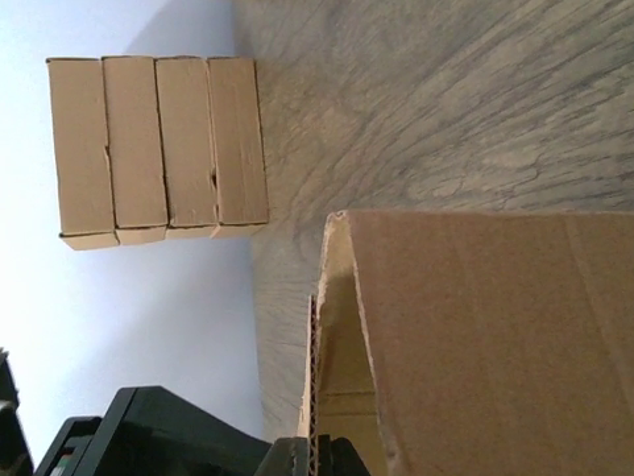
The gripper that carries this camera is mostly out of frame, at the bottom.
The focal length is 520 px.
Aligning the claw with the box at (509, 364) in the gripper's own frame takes 3.0 cm to the right and 2.7 cm up.
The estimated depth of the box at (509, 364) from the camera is 7.8 cm.
